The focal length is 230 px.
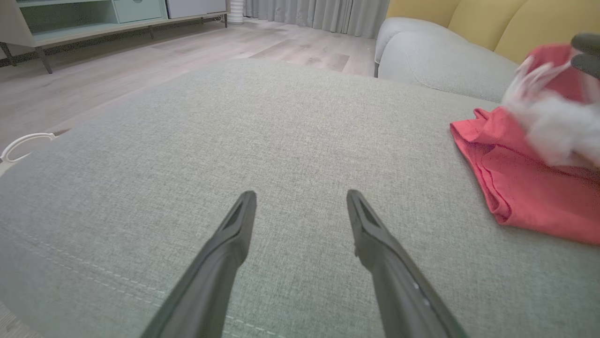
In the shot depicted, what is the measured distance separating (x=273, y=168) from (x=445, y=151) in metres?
0.17

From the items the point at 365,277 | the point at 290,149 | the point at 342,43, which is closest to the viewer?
the point at 365,277

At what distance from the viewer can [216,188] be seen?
18.0 centimetres

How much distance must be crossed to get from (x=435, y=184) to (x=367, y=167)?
59 mm

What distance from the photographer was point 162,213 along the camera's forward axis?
0.16 metres

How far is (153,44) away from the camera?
1.78m

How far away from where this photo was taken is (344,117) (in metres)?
0.27

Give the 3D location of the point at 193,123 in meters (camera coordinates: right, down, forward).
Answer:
(-0.111, -0.058, 0.239)

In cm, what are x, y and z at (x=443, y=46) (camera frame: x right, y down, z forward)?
(57.4, -53.3, 89.4)

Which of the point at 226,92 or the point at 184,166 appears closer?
the point at 184,166

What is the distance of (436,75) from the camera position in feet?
2.00

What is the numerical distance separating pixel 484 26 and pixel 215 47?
77.99 inches

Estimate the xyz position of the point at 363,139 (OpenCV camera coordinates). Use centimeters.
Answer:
(6.6, -4.1, 23.6)

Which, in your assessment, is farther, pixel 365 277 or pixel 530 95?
pixel 530 95

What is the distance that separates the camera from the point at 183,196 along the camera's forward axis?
0.572ft

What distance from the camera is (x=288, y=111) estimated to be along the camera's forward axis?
269 mm

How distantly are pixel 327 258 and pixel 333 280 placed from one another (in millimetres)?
14

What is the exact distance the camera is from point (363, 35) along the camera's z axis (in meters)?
3.11

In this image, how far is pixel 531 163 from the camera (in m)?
0.21

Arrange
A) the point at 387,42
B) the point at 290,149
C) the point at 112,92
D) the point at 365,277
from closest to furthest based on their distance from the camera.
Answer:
1. the point at 365,277
2. the point at 290,149
3. the point at 112,92
4. the point at 387,42

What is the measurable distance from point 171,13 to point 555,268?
2.51 m

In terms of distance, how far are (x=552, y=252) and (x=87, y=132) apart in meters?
0.42
